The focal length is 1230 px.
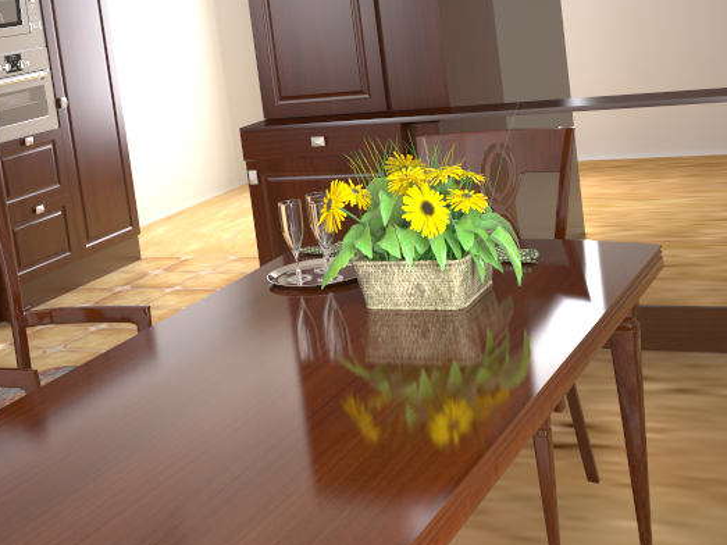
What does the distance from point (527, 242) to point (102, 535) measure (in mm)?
1258

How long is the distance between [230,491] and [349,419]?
9.0 inches

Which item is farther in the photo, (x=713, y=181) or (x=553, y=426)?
(x=713, y=181)

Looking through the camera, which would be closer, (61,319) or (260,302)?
(260,302)

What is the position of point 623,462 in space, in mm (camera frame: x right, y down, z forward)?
(649, 470, 3270)

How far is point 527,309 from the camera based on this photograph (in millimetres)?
1957

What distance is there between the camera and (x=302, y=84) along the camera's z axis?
14.6ft

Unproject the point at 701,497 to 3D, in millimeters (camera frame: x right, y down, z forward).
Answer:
(777, 512, 3041)

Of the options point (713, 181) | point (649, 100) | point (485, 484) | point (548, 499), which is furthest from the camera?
point (713, 181)

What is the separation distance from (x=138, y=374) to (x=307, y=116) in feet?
8.93

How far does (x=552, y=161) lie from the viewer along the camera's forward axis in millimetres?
2526

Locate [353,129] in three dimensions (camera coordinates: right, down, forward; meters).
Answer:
(-0.03, -0.49, 4.22)

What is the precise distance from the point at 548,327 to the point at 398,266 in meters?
0.27

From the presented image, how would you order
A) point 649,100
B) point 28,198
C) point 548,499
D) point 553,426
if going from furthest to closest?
point 28,198 → point 649,100 → point 553,426 → point 548,499

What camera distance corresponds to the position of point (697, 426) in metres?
3.45

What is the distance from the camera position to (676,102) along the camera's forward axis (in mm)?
3746

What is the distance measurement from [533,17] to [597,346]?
3.49m

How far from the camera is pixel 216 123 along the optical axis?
7.88 m

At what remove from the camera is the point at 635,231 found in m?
5.64

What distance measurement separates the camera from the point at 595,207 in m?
6.21

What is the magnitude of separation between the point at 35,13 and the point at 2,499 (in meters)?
4.36

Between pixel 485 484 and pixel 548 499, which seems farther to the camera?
pixel 548 499

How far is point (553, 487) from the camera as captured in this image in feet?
7.58
